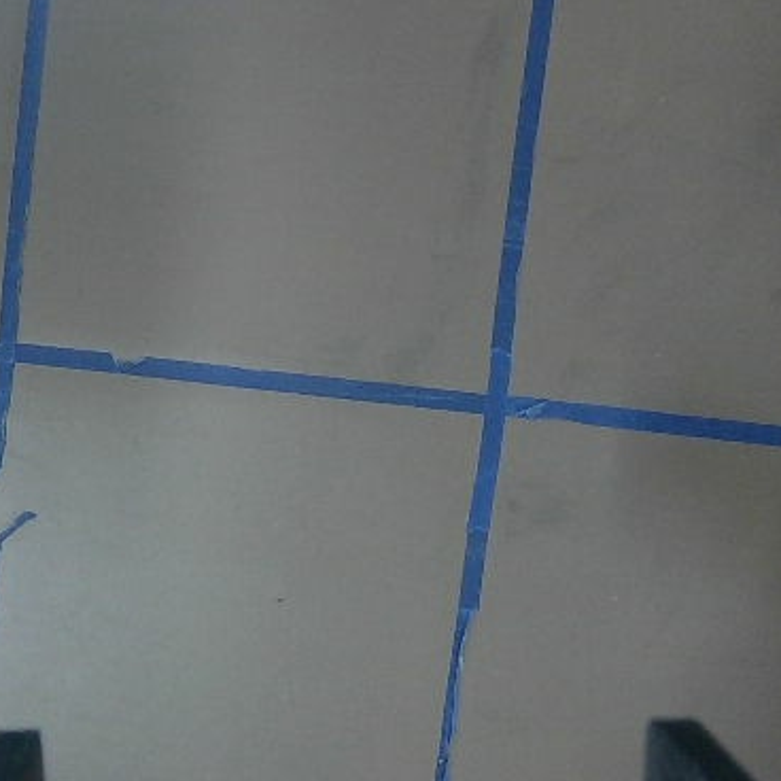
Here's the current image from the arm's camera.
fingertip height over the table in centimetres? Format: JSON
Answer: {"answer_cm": 32.5}
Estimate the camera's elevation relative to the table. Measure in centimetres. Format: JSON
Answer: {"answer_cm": 48.2}
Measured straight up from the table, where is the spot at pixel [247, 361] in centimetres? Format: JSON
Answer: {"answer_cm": 0.0}
